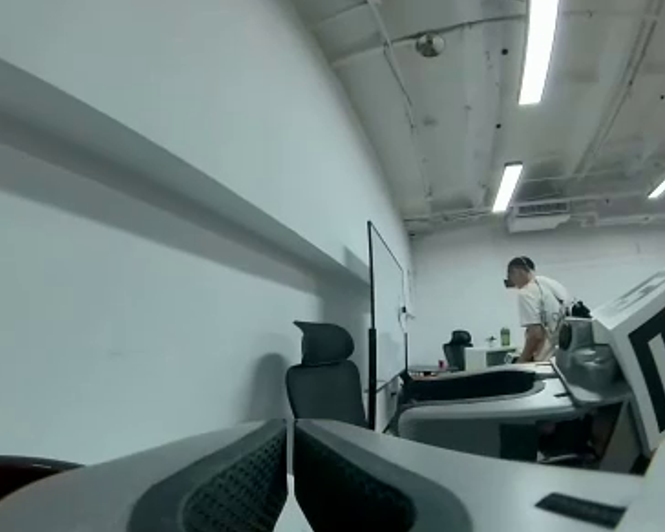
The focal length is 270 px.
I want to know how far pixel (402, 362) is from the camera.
2.06 meters

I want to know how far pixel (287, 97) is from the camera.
1.08 meters

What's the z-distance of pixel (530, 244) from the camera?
4.30 meters

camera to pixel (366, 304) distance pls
2.34 meters

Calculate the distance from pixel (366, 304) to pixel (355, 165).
1.11 meters

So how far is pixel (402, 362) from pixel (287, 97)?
1.90 meters

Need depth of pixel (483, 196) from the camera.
4.12 meters

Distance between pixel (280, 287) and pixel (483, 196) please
4.11 meters

